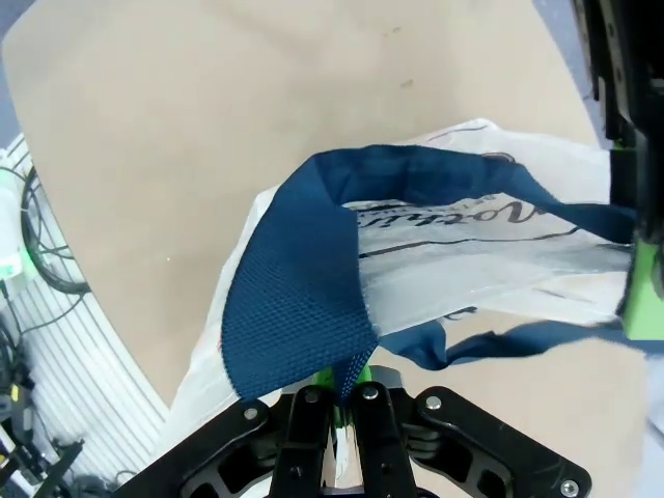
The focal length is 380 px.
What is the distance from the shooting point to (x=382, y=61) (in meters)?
0.335

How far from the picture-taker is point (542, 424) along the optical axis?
1.440 ft

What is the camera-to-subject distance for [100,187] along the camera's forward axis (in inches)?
13.38

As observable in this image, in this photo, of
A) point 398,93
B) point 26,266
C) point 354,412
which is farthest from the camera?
point 26,266

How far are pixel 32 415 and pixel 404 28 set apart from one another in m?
0.993

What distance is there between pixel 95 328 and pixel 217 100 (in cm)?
45.2

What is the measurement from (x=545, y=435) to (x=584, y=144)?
408 millimetres

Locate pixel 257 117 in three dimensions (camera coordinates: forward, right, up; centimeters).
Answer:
(34.0, -7.3, 13.6)

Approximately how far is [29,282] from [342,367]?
2.253 ft

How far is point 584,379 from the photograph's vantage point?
0.429m

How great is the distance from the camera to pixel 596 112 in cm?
35.7

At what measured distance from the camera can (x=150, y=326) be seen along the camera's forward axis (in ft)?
1.238

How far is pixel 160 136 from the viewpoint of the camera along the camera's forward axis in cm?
33.6

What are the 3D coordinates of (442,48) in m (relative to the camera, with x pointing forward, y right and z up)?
(0.335, 0.115, 0.219)

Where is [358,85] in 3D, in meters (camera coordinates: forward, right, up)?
(0.339, 0.025, 0.169)

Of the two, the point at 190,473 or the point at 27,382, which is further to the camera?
the point at 27,382

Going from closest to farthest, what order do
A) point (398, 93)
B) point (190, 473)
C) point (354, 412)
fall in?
point (190, 473) < point (354, 412) < point (398, 93)

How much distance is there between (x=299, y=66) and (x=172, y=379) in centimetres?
36.5

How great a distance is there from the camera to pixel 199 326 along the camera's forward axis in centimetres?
37.5

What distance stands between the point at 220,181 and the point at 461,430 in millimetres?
323

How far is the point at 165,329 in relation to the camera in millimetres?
378

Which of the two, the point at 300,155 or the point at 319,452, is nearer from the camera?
the point at 319,452
